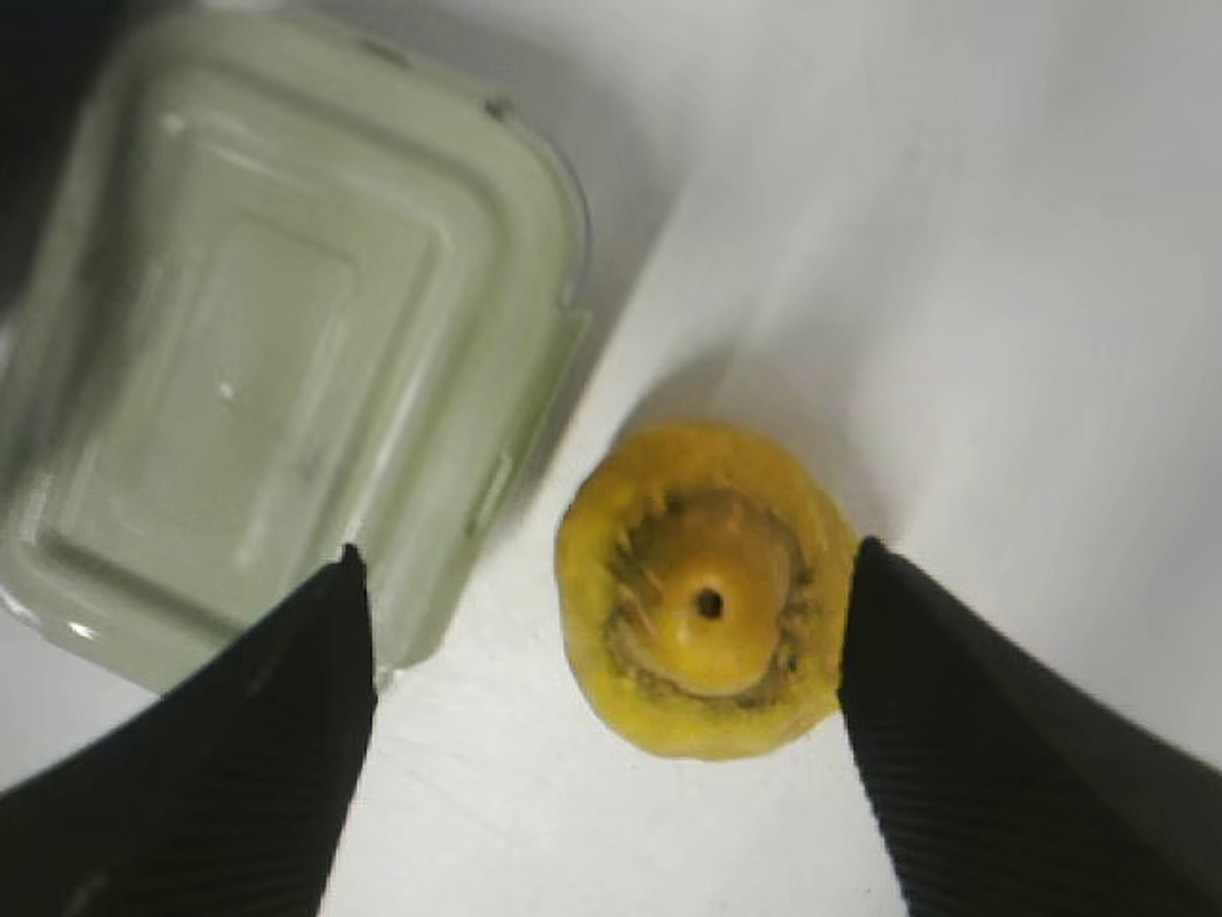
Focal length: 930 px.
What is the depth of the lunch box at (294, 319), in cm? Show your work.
Actual span ~ 13.7 cm
Opposite edges: (142, 684), (405, 57)
Span in the image = sqrt((405 - 142)**2 + (684 - 57)**2) = 680 px
Depth = focal length * actual span / span in the image = 930 * 13.7 / 680 = 18.7 cm
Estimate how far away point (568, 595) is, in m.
0.191
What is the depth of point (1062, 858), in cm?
7.0
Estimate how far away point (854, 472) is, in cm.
22.3
